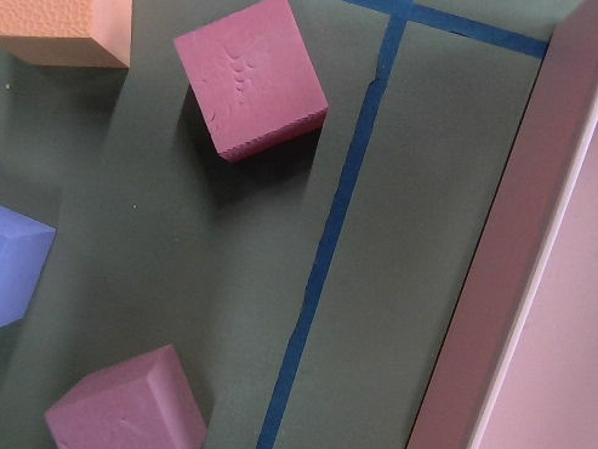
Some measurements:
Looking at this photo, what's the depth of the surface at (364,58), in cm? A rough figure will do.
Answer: 33 cm
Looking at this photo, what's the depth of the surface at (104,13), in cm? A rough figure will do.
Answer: 29 cm
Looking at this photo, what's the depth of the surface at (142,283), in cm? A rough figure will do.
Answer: 34 cm
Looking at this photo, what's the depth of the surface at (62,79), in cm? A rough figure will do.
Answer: 33 cm
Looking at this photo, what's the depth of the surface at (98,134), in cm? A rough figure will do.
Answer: 34 cm
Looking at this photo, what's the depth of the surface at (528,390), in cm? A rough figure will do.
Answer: 34 cm
